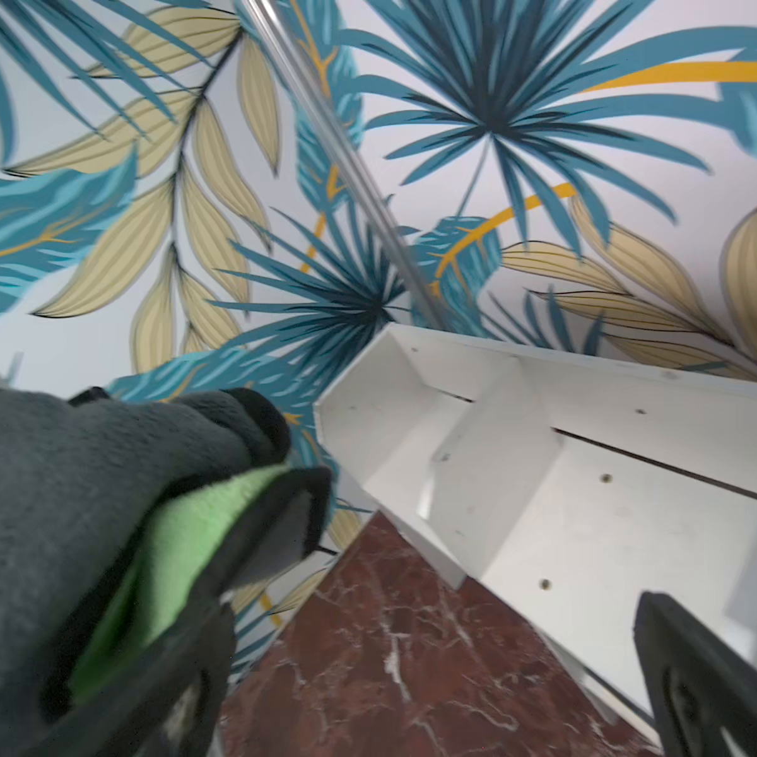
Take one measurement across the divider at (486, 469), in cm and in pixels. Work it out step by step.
Actual size: about 13.4 cm
Endpoints: (442, 541), (535, 392)
Apparent size = sqrt((535 - 442)^2 + (541 - 392)^2) = 176 px
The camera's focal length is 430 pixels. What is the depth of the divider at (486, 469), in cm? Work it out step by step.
Depth = focal length * actual size / apparent size = 430 * 13.4 / 176 = 32.7 cm
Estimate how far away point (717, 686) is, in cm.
6.7
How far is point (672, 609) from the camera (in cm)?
8.2
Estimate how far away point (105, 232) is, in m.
0.549
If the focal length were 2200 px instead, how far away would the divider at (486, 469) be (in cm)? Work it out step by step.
Depth = focal length * actual size / apparent size = 2200 * 13.4 / 176 = 167.5 cm
